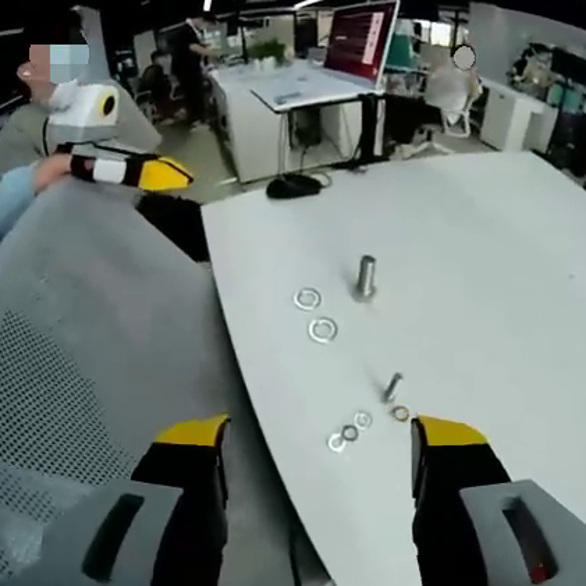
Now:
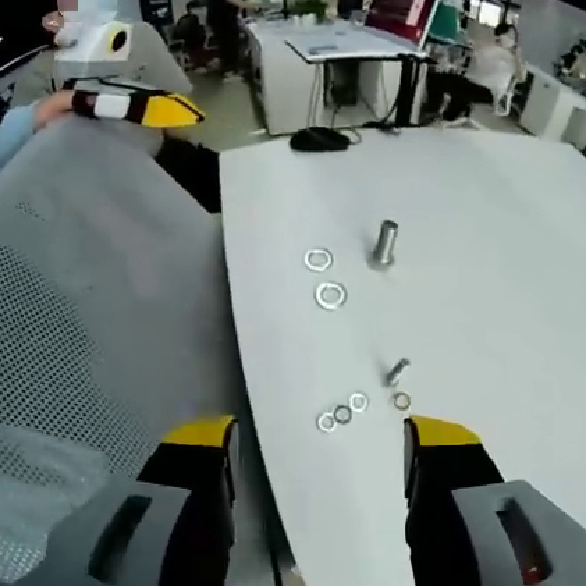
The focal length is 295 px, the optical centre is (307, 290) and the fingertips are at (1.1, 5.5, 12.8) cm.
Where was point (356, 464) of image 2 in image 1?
[368, 476]
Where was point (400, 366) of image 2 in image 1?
[394, 381]
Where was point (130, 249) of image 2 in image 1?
[130, 306]
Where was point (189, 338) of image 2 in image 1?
[191, 386]
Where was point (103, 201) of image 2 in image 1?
[99, 259]
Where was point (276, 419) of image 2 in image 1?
[292, 446]
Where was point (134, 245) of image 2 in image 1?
[133, 302]
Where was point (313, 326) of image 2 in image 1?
[310, 359]
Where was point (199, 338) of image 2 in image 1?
[201, 385]
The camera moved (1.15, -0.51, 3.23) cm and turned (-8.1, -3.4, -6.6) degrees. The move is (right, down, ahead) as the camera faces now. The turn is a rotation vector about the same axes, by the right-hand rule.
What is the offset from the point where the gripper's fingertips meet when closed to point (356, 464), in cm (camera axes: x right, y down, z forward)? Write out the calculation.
In image 1: (368, 476)
Lens distortion: too large to triangulate
Depth ≈ 23.4 cm
Right of the camera ≈ 4.5 cm
Down from the camera ≈ 16.1 cm
From the fingertips = (right, down, depth) − fingertips = (4.5, 16.1, 23.4) − (1.1, 5.5, 12.8) = (3.4, 10.6, 10.6) cm
Between the fingers? no
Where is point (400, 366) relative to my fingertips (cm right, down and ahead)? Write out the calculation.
In image 1: (394, 381)
Lens distortion: too large to triangulate
Depth ≈ 23.2 cm
Right of the camera ≈ 7.8 cm
Down from the camera ≈ 6.4 cm
From the fingertips = (right, down, depth) − fingertips = (7.8, 6.4, 23.2) − (1.1, 5.5, 12.8) = (6.7, 0.9, 10.4) cm
Between the fingers? no
